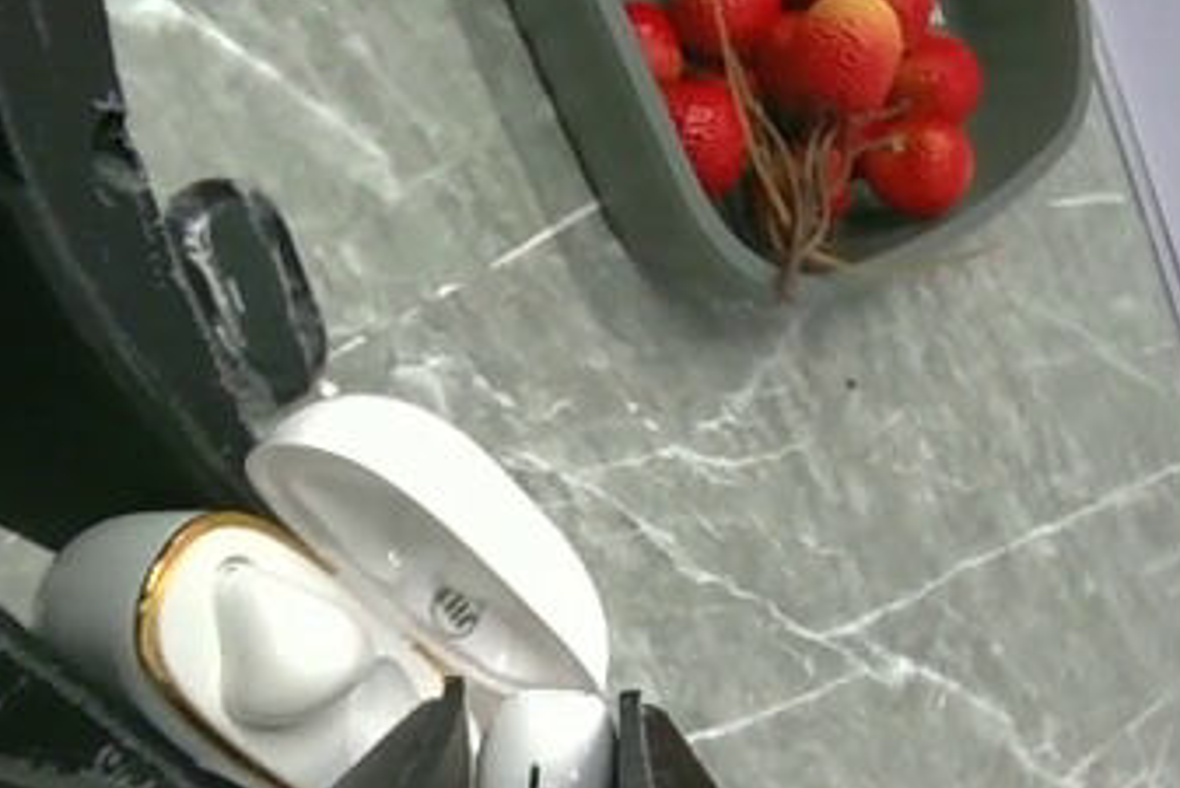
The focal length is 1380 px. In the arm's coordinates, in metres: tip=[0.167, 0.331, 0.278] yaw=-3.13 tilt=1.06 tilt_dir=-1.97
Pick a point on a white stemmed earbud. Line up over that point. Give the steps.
White stemmed earbud: at (551, 744)
Where the gripper would land: (533, 733)
Gap right in the image ≈ -0.003 m
Gap up in the image ≈ 0.000 m
Image right, in the arm's axes = (cos(yaw), sin(yaw)) = (cos(-3.13), sin(-3.13)) = (-1.000, -0.012)
Image up, in the arm's axes = (-sin(yaw), cos(yaw)) = (0.012, -1.000)
Move = gap right × image right + gap up × image up = -0.003 × (-1.000, -0.012) + 0.000 × (0.012, -1.000) = (0.003, 0.000) m
Goal = tip + move = (0.167, 0.331) + (0.003, 0.000) = (0.170, 0.331) m
Length of the move = √(0.003² + 0.000²) = 0.003 m
Lined up already (within 0.02 m)? 0.003 < 0.02, so yes
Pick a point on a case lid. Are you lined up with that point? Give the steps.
Case lid: at (411, 516)
Where the gripper would land: (533, 733)
Gap right in the image ≈ -0.015 m
Gap up in the image ≈ 0.023 m
Image right, in the arm's axes = (cos(yaw), sin(yaw)) = (cos(-3.13), sin(-3.13)) = (-1.000, -0.012)
Image up, in the arm's axes = (-sin(yaw), cos(yaw)) = (0.012, -1.000)
Move = gap right × image right + gap up × image up = -0.015 × (-1.000, -0.012) + 0.023 × (0.012, -1.000) = (0.015, -0.023) m
Goal = tip + move = (0.167, 0.331) + (0.015, -0.023) = (0.182, 0.308) m
Length of the move = √(0.015² + (-0.023)²) = 0.027 m
Lined up (within 0.02 m)? 0.027 ≥ 0.02, so no
